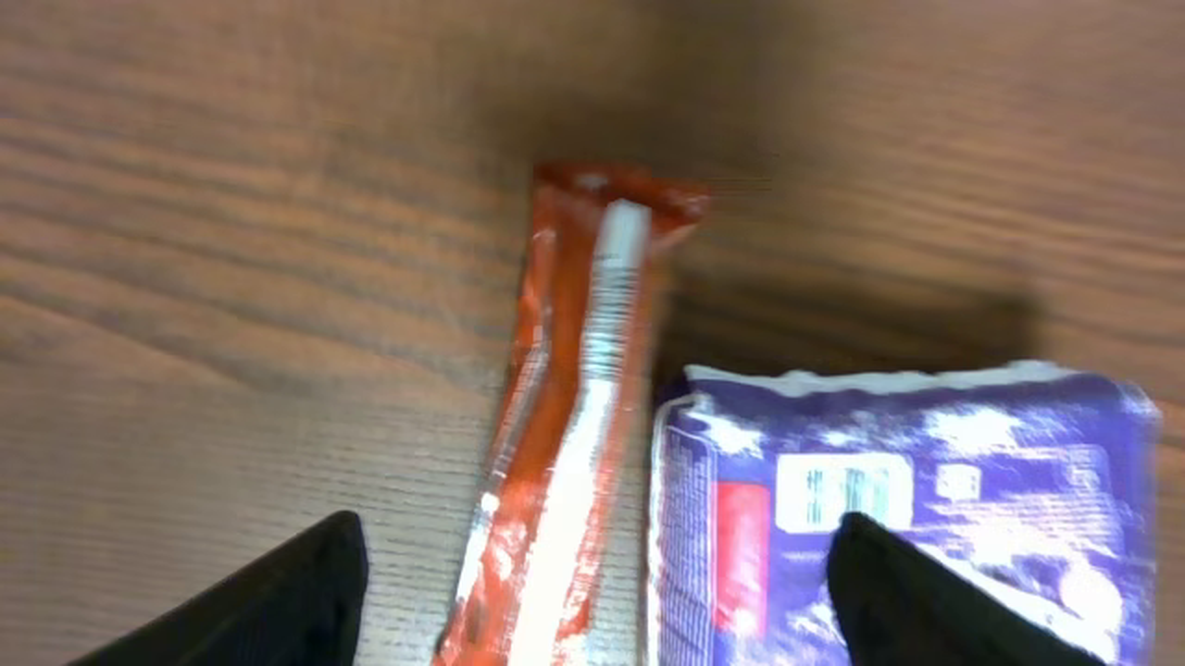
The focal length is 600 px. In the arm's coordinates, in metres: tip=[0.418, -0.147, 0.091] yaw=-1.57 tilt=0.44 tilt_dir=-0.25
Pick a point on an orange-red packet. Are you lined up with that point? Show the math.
Orange-red packet: at (563, 426)
Going straight down, the gripper lands at: (561, 444)
Error right in the picture ~ 0.000 m
Error up in the picture ~ 0.005 m
Picture right, in the arm's axes = (cos(yaw), sin(yaw)) = (cos(-1.57), sin(-1.57)) = (0.001, -1.000)
Picture up, in the arm's axes = (-sin(yaw), cos(yaw)) = (1.000, 0.001)
Move = error right * picture right + error up * picture up = 0.000 * (0.001, -1.000) + 0.005 * (1.000, 0.001) = (0.005, 0.000) m
Target = tip + move = (0.418, -0.147) + (0.005, 0.000) = (0.423, -0.147) m
Length of the move = sqrt(0.005**2 + 0.000**2) = 0.005 m
Lined up (within 0.02 m)? 0.005 < 0.02, so yes
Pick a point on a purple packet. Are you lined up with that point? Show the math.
Purple packet: at (889, 500)
Going straight down, the gripper lands at: (561, 444)
Error right in the picture ~ 0.080 m
Error up in the picture ~ -0.008 m
Picture right, in the arm's axes = (cos(yaw), sin(yaw)) = (cos(-1.57), sin(-1.57)) = (0.001, -1.000)
Picture up, in the arm's axes = (-sin(yaw), cos(yaw)) = (1.000, 0.001)
Move = error right * picture right + error up * picture up = 0.080 * (0.001, -1.000) + (-0.008) * (1.000, 0.001) = (-0.008, -0.080) m
Target = tip + move = (0.418, -0.147) + (-0.008, -0.080) = (0.410, -0.227) m
Length of the move = sqrt((-0.008)**2 + (-0.080)**2) = 0.080 m
Lined up (within 0.02 m)? 0.080 >= 0.02, so no
